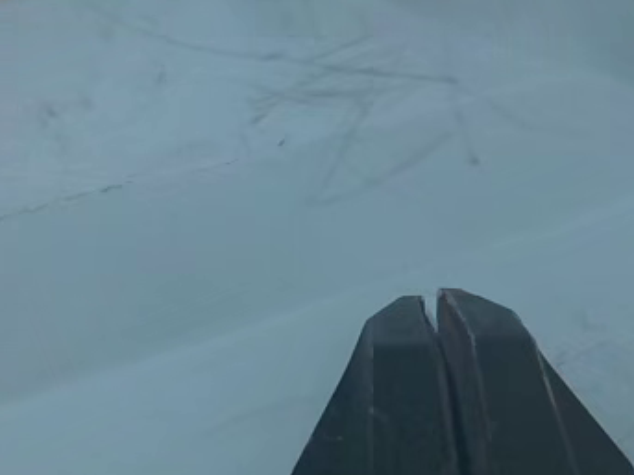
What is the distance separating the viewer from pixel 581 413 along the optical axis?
0.069 metres

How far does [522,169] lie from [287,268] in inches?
1.71

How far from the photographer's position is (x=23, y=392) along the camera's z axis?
107 millimetres

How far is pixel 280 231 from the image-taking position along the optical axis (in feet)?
0.388

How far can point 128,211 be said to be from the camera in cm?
12.2

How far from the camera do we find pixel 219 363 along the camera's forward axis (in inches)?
4.21

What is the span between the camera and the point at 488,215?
11.7 cm

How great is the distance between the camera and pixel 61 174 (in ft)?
0.412

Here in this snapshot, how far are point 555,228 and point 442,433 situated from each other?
0.195ft

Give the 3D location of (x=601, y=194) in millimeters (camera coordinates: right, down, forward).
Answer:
(48, -7, 117)

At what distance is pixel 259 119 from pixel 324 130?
0.012 m

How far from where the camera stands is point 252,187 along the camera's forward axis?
0.123m

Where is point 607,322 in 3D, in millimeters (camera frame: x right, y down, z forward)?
(43, 13, 103)

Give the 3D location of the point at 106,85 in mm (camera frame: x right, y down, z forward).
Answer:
(-38, -27, 133)

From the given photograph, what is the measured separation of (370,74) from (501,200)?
35mm

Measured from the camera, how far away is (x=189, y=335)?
4.32 inches

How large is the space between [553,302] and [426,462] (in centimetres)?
5.1

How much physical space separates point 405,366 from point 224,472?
1.38 inches
